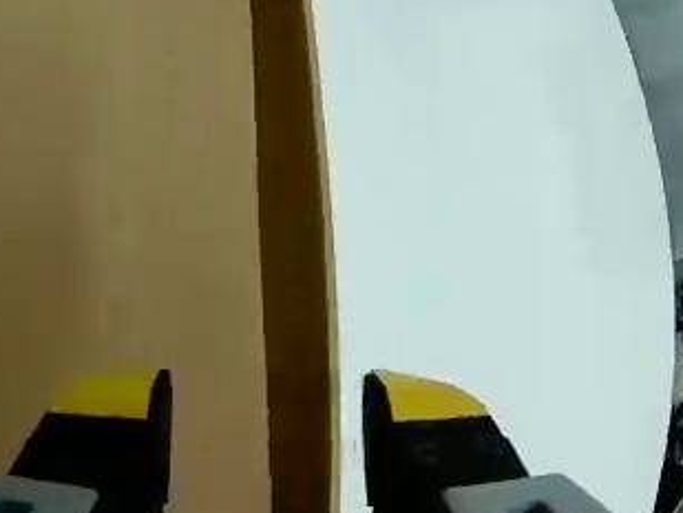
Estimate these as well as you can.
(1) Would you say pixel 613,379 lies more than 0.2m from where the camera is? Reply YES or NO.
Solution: YES
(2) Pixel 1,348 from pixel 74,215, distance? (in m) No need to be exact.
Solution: 0.06m
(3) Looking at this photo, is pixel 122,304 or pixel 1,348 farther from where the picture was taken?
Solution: pixel 122,304
